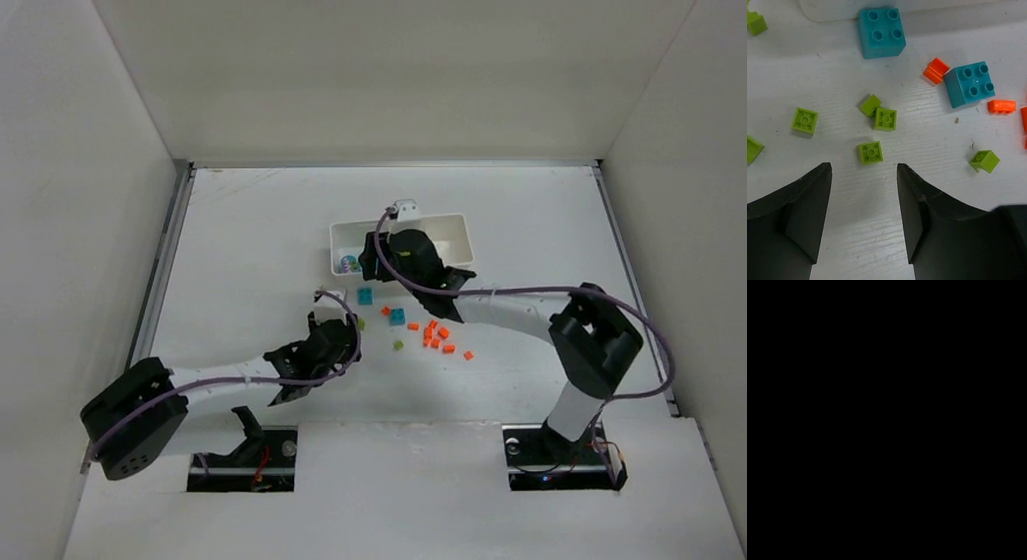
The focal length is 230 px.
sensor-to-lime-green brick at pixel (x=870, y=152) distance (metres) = 0.174
